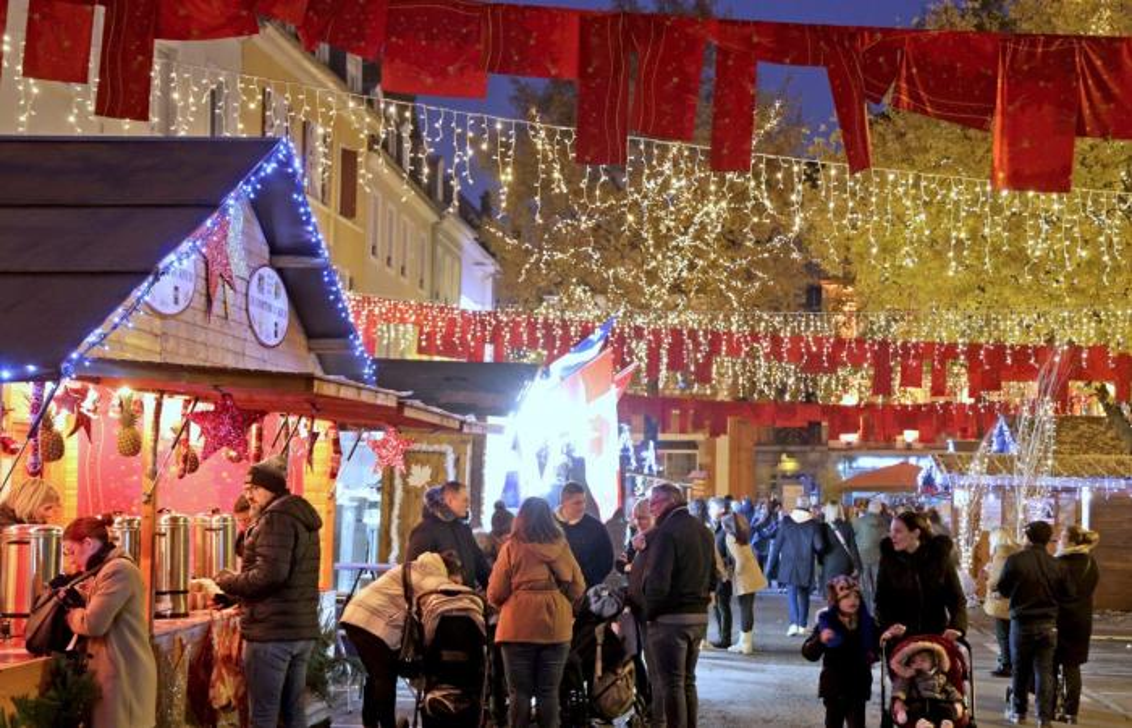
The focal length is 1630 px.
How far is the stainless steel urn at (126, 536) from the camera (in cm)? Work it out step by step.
Opposite edges: (139, 516), (138, 562)
True span ≈ 30.2 cm
Apparent span = √((139 − 138)² + (562 − 516)²) = 46 px
Depth = focal length × true span ÷ apparent span = 1630 × 30.2 ÷ 46 = 1070.1 cm
